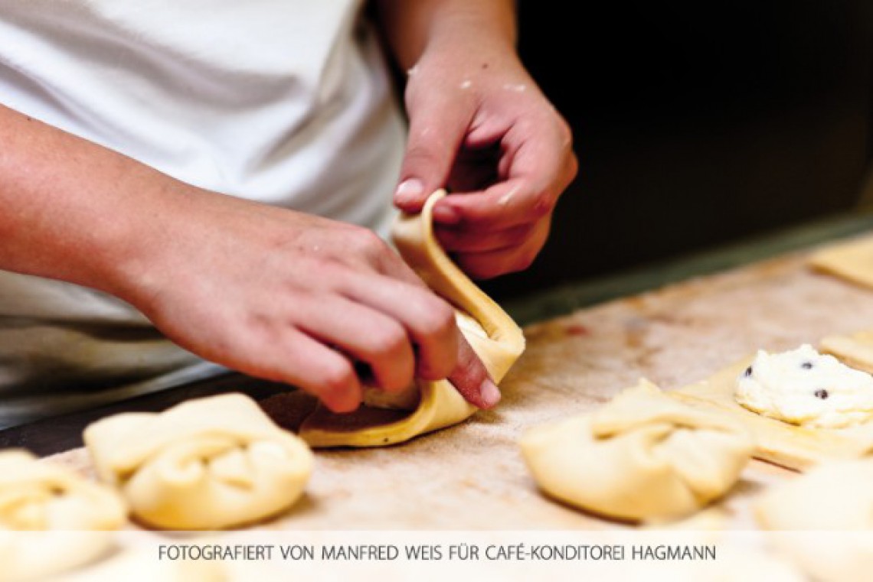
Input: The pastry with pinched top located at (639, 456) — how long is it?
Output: The actual length of the pastry with pinched top located at (639, 456) is close to 83 millimeters.
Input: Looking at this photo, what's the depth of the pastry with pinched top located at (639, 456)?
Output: The pastry with pinched top located at (639, 456) is at a depth of 556 millimeters.
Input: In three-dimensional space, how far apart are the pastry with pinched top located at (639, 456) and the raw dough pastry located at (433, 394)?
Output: distance from the pastry with pinched top located at (639, 456) to the raw dough pastry located at (433, 394) is roughly 100 millimeters
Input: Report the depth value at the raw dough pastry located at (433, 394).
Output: The camera is separated from the raw dough pastry located at (433, 394) by 620 millimeters.
